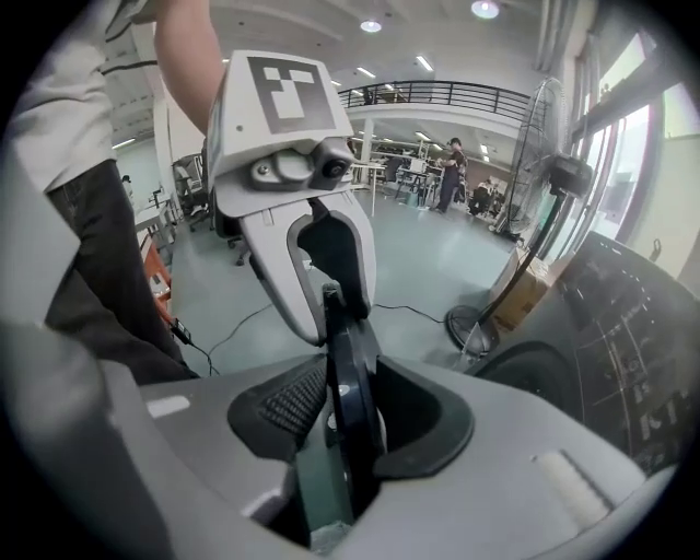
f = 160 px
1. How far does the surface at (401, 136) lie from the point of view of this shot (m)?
approx. 3.70 m
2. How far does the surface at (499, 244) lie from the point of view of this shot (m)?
approx. 2.34 m
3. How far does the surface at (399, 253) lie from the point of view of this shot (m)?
approx. 1.63 m
